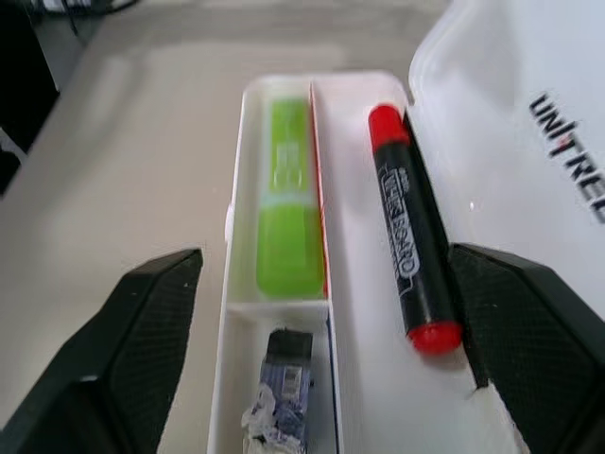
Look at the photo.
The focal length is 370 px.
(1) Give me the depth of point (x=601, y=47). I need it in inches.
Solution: From where the picture was taken, point (x=601, y=47) is about 4.5 in away.
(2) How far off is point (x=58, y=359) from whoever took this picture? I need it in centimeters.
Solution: Point (x=58, y=359) sits 5.8 cm from the camera.
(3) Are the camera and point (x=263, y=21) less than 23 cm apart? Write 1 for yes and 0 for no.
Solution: 0
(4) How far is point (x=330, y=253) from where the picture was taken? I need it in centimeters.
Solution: The distance between the lens and point (x=330, y=253) is 16.5 cm.
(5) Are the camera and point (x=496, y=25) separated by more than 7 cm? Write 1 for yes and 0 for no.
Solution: 1
